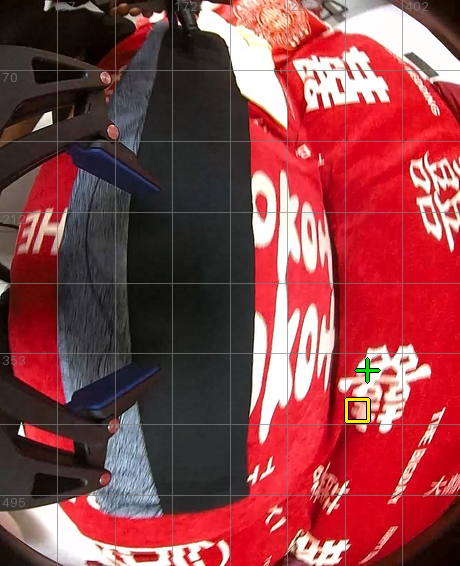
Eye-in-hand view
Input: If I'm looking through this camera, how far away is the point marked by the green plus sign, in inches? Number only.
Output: 12.2
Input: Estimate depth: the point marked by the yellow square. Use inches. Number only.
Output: 12.4
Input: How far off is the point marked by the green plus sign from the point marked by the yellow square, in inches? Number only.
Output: 3.8
